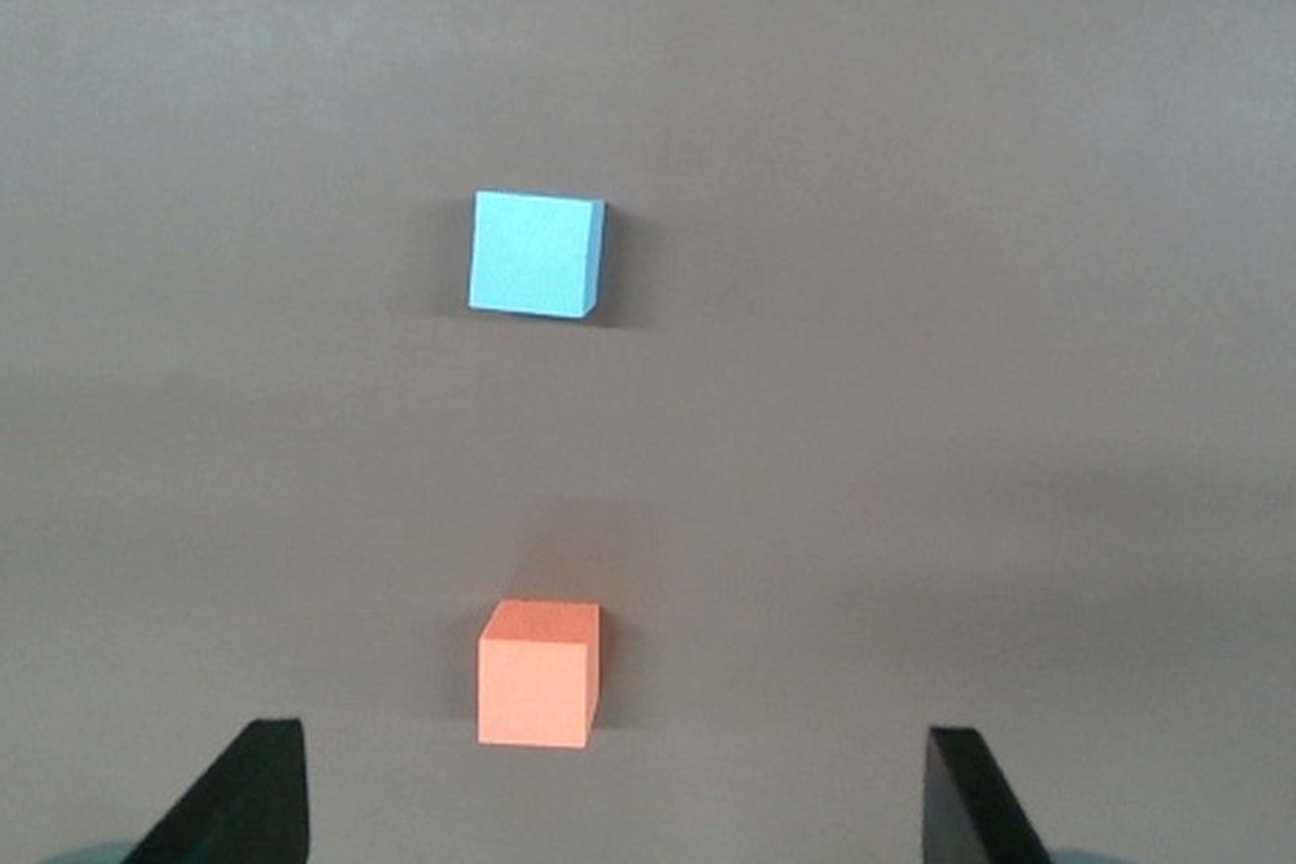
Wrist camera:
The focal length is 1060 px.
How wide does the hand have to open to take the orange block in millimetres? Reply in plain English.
Something like 65 mm.
